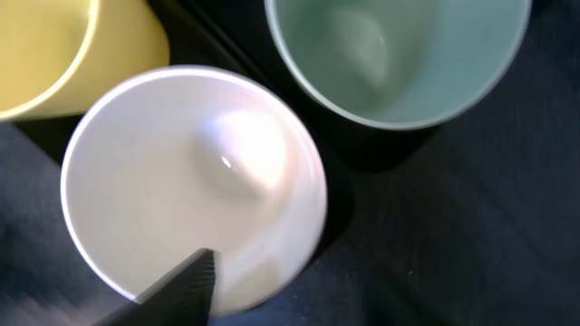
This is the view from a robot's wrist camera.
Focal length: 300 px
Query: Lateral shift needed to align the end effector with the yellow cup at column 73, row 71? Answer in a sentence.
Result: It's 0.058 m left.
Query: Lateral shift needed to align the end effector with the green cup at column 397, row 62? Answer in a sentence.
Result: It's 0.054 m right.
Query: How far forward, along the gripper's axis, is the yellow cup at column 73, row 71 from the tips of the jaws? Tell me briefly.
Result: Close to 0.011 m.
Query: What is the forward (approach-axis) distance from the jaw tips to the green cup at column 397, row 62? Tell me briefly.
Result: Looks like 0.090 m.
